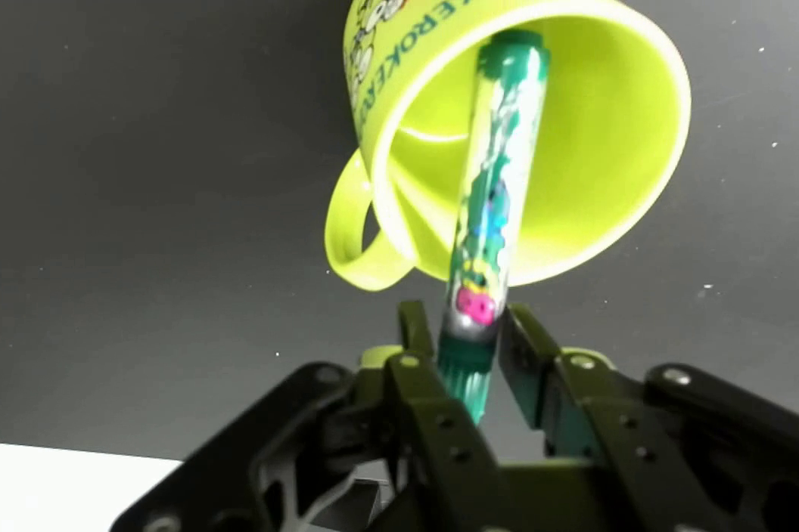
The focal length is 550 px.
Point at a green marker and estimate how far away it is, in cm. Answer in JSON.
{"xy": [498, 174], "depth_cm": 14.7}
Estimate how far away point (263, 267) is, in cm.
28.6
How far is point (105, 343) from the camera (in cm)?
30.8
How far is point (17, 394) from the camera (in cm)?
32.6
